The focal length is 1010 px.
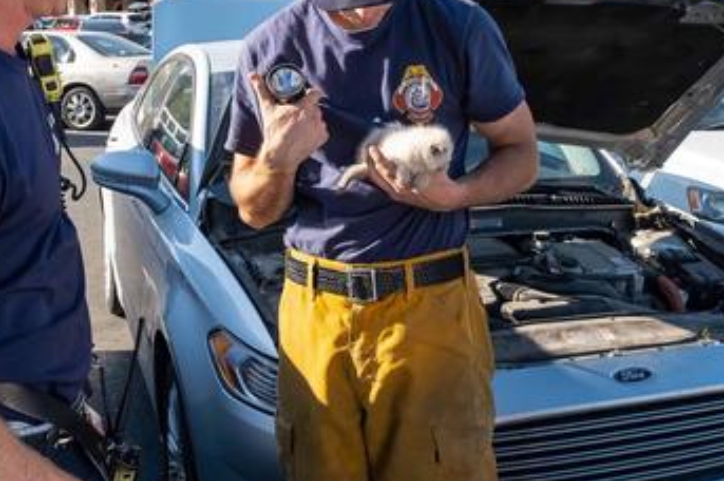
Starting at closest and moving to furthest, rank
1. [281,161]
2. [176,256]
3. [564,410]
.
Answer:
[281,161] → [564,410] → [176,256]

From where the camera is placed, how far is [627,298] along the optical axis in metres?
3.39

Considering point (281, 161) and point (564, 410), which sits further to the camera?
point (564, 410)

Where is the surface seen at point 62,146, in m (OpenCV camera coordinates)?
(-0.58, -0.18, 2.04)

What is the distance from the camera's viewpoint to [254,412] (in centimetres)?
266

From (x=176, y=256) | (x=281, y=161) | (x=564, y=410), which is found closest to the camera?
(x=281, y=161)

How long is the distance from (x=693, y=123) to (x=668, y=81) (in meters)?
0.16

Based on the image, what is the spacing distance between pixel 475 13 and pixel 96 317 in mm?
3998

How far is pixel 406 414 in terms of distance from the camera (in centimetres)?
230

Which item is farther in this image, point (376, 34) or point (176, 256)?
point (176, 256)

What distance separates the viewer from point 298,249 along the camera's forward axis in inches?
94.8

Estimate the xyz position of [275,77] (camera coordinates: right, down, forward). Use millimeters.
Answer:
(-180, -343, 2135)

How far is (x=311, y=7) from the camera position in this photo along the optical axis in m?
2.37

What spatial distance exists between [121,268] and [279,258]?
163 cm

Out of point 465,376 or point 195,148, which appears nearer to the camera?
point 465,376

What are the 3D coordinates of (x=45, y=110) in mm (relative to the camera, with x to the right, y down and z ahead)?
(-526, -218, 1745)

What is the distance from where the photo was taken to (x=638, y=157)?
3423 mm

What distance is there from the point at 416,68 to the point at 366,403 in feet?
2.51

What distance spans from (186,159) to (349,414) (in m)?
1.68

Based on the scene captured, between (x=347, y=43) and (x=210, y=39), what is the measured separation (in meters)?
2.68

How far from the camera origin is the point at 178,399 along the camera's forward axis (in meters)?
3.07

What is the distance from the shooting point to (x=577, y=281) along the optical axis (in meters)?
3.41

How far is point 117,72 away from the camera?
14281 mm
